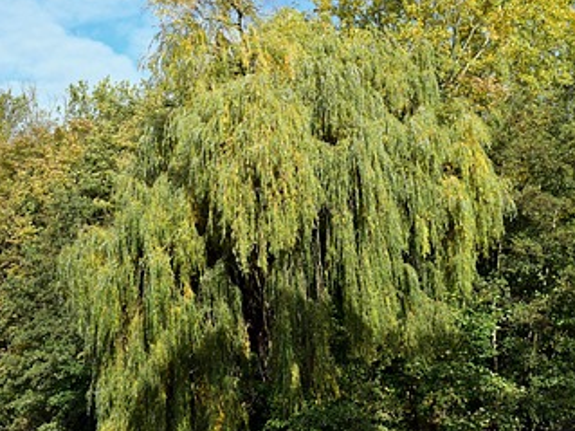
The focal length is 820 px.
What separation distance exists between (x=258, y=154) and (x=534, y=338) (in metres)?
9.03

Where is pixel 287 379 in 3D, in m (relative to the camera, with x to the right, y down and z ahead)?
(0.01, 3.34, 16.97)

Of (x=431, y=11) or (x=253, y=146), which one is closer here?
(x=253, y=146)

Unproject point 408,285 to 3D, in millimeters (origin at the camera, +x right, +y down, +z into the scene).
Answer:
(2600, 1508, 17673)

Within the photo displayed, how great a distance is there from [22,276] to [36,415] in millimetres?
4530

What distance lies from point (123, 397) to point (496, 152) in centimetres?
1104

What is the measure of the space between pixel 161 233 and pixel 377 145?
4.82 metres

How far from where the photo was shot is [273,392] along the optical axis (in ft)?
57.2

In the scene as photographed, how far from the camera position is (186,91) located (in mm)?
18435

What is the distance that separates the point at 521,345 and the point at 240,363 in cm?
719

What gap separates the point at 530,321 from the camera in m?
19.9

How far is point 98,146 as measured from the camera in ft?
93.8

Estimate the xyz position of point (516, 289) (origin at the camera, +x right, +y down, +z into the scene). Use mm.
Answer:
(5877, 1895, 20982)

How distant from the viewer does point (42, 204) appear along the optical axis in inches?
1217

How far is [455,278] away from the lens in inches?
724

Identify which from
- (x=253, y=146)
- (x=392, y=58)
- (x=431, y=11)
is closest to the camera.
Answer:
(x=253, y=146)

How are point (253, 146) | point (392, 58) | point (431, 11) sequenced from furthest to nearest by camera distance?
point (431, 11), point (392, 58), point (253, 146)

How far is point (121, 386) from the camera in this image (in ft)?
55.8

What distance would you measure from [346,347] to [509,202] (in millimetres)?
5266

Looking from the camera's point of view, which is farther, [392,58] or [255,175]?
[392,58]

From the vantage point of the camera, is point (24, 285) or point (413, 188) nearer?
point (413, 188)

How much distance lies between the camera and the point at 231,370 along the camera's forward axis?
56.6 feet

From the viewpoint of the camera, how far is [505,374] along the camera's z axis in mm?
20484
